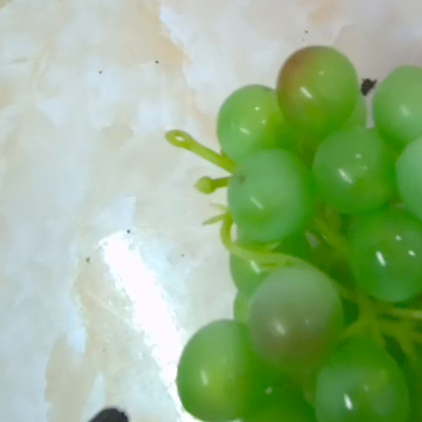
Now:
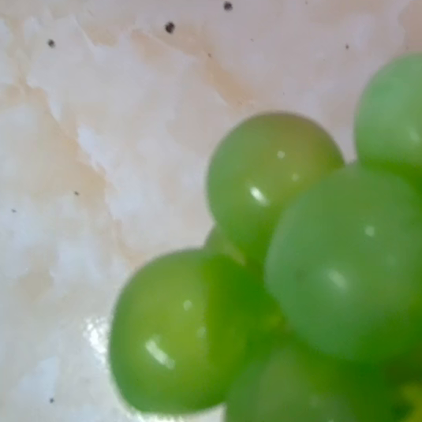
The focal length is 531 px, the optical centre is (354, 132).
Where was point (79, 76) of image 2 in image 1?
out of view
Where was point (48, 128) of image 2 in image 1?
[133, 3]
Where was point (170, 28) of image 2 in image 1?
out of view
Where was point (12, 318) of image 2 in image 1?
[95, 161]
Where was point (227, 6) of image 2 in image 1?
out of view
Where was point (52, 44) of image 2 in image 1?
out of view
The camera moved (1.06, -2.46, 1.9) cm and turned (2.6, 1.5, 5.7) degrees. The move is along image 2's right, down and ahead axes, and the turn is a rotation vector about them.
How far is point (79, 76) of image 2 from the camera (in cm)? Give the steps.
Match in image 1: out of view, so can't triangulate
Depth ~ 17.4 cm
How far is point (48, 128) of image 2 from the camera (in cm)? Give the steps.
Match in image 1: (133, 3)
Lens distortion: small, but non-square pixels can throw off triangulation
Depth ~ 17.0 cm
